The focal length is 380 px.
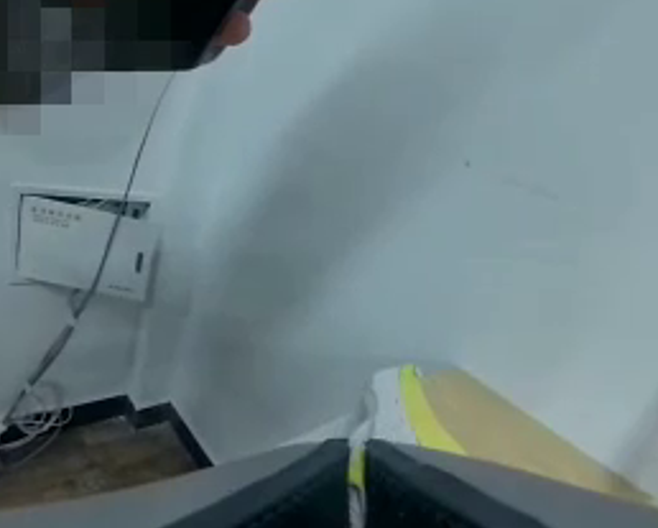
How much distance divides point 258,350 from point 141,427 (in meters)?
0.58

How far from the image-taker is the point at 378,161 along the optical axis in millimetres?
593

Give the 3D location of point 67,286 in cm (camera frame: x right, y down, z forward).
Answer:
(-59.3, 5.6, 79.4)

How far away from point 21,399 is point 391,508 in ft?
3.69

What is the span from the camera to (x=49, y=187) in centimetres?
71.3

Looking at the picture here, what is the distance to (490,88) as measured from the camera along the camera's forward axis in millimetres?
468

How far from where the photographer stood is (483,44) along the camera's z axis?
0.47 m

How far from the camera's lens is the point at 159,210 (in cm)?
89.9

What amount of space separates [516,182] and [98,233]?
2.665ft

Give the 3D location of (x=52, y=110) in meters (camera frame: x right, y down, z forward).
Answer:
(-0.552, -0.295, 0.650)

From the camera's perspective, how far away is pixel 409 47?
1.795 ft

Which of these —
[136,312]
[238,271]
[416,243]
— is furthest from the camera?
[136,312]

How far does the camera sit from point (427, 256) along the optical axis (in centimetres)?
54.5

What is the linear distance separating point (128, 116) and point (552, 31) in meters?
0.80

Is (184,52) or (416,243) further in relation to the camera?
(416,243)

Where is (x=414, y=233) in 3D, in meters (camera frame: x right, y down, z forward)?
(0.126, -0.045, 0.556)

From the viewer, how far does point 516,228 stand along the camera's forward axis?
45.8cm

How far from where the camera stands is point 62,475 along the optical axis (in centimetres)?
86.0

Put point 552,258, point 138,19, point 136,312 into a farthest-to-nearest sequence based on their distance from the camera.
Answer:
1. point 136,312
2. point 552,258
3. point 138,19

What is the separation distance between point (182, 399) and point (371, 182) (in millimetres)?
833

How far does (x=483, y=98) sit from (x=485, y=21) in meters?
0.12

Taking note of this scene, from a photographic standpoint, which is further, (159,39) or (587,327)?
(587,327)

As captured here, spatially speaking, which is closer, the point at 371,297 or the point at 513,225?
the point at 513,225
